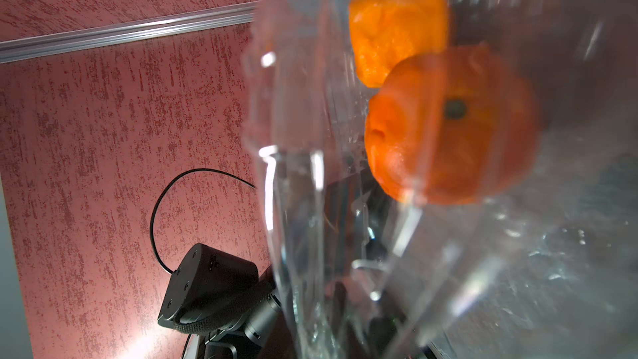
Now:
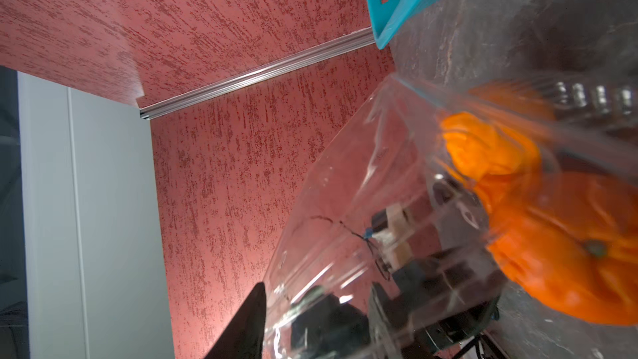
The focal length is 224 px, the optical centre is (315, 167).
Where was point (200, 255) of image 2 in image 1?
[76, 249]
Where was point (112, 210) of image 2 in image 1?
out of view
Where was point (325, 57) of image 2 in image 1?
[245, 20]
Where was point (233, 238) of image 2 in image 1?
[126, 224]
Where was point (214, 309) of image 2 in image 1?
[99, 313]
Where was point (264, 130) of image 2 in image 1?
[168, 96]
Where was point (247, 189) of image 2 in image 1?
[145, 165]
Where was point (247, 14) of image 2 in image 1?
out of view
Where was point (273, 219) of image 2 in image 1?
[180, 199]
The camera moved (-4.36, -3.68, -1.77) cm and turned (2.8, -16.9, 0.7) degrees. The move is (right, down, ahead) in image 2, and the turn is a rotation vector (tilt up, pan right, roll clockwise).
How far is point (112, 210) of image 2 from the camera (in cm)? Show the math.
Same point in image 1: out of view, so can't triangulate
Estimated depth: about 73.5 cm
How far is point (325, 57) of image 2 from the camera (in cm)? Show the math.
Same point in image 1: (245, 20)
Lens distortion: small, but non-square pixels can throw off triangulation
Estimated depth: about 75.3 cm
